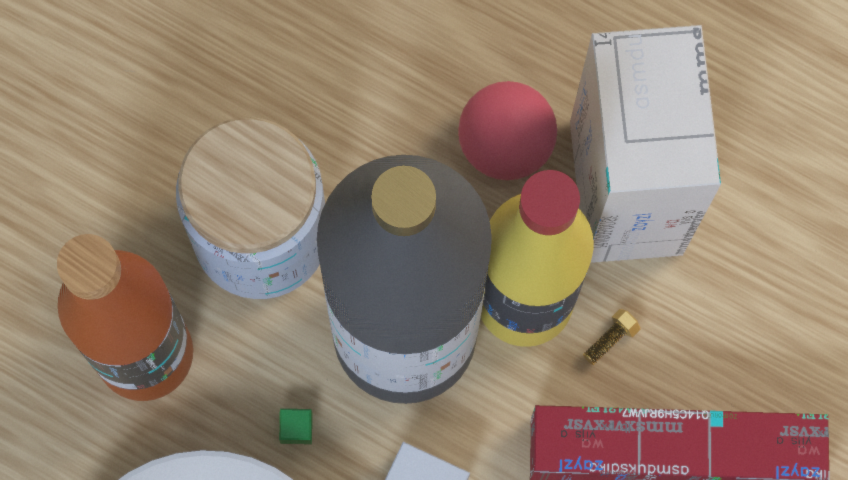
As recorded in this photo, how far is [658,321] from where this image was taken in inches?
49.62

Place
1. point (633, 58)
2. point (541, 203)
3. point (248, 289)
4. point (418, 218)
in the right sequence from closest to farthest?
point (418, 218), point (541, 203), point (633, 58), point (248, 289)

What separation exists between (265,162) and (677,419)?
0.283m

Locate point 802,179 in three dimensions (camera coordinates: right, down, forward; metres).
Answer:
(0.237, -0.038, 1.283)

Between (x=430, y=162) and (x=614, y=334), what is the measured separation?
0.259 metres

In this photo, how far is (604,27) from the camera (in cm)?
130.7

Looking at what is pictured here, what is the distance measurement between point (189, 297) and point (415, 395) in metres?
0.156

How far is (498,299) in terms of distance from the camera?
1.166 m

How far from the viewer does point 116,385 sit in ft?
3.948

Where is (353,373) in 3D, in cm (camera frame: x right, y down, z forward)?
(-4.2, 7.9, 121.7)

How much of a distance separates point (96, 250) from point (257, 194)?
145 mm

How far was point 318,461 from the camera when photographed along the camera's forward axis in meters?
1.237

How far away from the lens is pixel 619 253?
1.251m

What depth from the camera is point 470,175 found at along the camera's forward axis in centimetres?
128.3

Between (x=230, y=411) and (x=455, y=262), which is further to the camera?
(x=230, y=411)

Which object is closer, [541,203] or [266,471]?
[541,203]

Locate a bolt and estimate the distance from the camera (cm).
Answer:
(613,335), 124.6 cm

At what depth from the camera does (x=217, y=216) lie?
1150 mm

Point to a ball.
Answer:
(507, 130)
